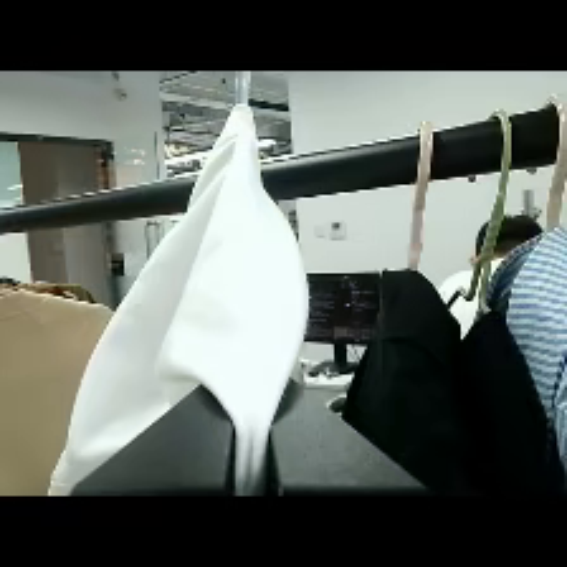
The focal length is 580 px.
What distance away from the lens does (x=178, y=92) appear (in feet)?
20.052

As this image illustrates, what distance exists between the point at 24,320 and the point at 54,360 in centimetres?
6.6

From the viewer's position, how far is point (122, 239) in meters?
6.039

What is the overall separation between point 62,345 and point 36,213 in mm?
223

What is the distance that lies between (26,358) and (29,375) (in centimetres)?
2.2

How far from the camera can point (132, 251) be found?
6.048 metres

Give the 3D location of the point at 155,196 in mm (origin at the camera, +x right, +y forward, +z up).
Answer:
(-77, 496, 102)

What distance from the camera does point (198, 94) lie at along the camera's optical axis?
6.158 meters

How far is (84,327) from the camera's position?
775 mm

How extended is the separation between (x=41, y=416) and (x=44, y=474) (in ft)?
0.237

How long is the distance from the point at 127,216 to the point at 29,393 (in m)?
0.315

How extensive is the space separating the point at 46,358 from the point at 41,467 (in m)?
0.135

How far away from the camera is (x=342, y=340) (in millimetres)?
3636

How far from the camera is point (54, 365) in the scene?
2.441 feet

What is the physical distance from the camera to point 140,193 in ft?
1.660

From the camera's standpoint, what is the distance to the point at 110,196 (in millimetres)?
528

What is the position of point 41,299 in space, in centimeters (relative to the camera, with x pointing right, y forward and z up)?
(-25.7, 73.0, 1.9)

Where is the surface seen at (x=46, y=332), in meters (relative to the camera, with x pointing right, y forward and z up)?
(-0.252, 0.735, -0.023)
